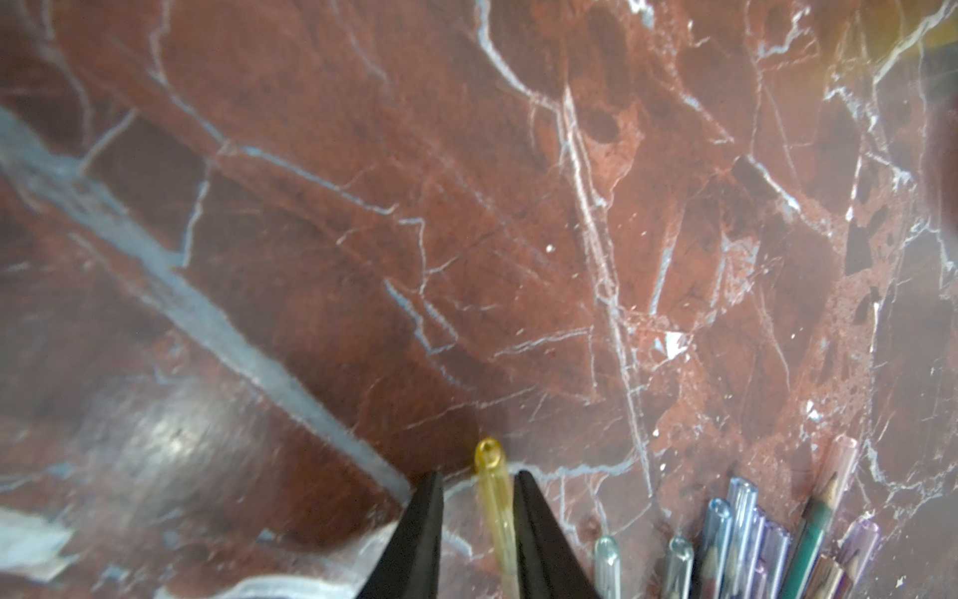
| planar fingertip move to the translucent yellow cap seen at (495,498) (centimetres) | 0.6 right, then 1.1 down |
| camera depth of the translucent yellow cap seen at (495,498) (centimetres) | 10.4 |
